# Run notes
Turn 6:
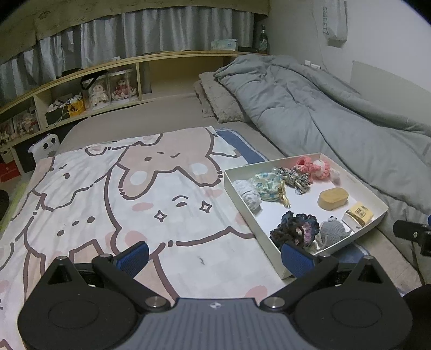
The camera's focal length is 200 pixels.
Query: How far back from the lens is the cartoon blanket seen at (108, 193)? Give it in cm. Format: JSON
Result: {"result_cm": 44.9}
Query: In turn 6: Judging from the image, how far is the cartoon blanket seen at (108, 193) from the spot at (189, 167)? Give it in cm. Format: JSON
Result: {"result_cm": 23.0}
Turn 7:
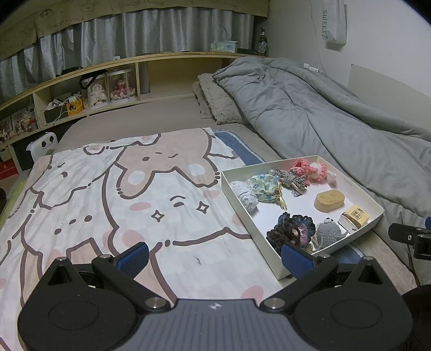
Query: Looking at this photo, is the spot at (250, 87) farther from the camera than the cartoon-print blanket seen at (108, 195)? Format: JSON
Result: {"result": true}
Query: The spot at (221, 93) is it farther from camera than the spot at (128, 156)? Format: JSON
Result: {"result": true}
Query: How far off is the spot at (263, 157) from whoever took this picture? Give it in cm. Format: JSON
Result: {"result_cm": 65.0}
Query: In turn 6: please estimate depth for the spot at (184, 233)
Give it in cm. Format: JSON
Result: {"result_cm": 37.3}
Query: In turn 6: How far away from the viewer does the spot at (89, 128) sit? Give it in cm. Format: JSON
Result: {"result_cm": 82.5}
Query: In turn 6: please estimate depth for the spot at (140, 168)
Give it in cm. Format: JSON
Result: {"result_cm": 53.9}
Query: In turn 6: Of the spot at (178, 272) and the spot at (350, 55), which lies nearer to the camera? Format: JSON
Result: {"result": "spot at (178, 272)"}
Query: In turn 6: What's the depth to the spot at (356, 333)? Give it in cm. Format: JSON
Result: {"result_cm": 3.6}
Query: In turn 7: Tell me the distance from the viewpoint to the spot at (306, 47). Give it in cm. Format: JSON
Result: {"result_cm": 94.8}
